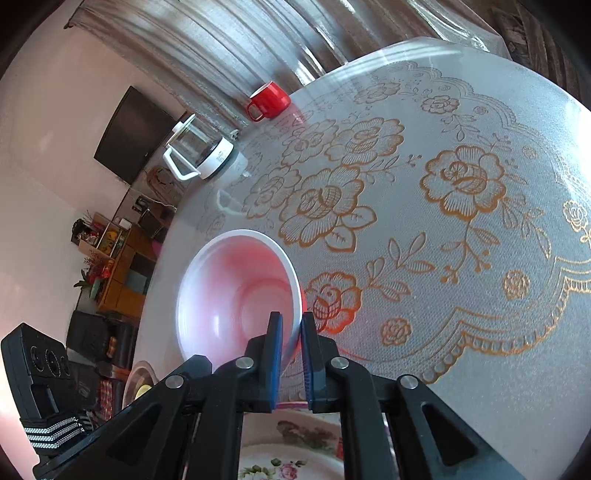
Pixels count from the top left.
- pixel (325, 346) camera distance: 4 inches
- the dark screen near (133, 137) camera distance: 61 inches
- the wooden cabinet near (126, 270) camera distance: 89 inches
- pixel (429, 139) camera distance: 7 inches
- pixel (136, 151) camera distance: 66 inches
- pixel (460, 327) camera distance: 4 inches
